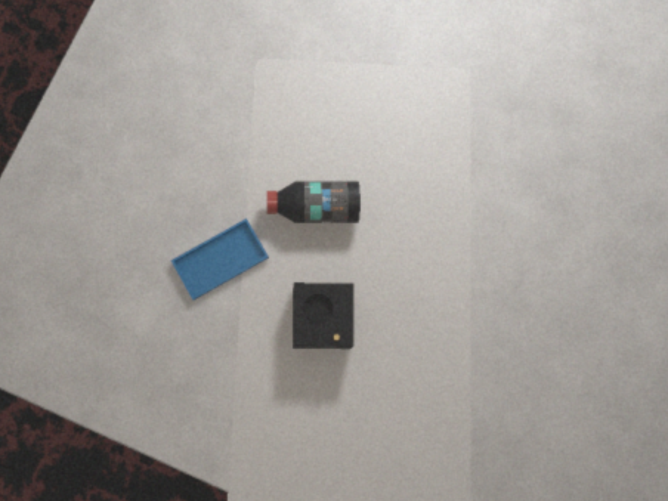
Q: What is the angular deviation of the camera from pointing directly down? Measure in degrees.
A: 11 deg
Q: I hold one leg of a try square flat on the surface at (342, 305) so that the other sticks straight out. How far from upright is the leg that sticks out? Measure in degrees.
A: 0 deg
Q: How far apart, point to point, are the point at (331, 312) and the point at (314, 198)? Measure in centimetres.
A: 14.1 centimetres
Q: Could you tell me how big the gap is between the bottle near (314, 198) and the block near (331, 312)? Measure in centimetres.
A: 8.0 centimetres
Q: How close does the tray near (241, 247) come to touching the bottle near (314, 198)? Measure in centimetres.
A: 2.6 centimetres
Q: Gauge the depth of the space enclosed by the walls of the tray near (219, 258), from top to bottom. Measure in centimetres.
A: 0.8 centimetres
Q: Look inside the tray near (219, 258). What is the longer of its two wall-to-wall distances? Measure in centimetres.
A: 10.4 centimetres
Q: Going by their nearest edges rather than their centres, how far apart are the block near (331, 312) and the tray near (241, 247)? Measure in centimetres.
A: 5.0 centimetres
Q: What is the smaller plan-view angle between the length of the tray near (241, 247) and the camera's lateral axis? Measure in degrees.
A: 31 deg
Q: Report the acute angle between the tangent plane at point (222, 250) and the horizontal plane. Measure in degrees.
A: 0 deg
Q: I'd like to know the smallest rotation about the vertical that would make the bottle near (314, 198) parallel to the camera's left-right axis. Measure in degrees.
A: 1 deg
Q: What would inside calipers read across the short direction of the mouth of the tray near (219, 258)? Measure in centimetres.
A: 5.1 centimetres
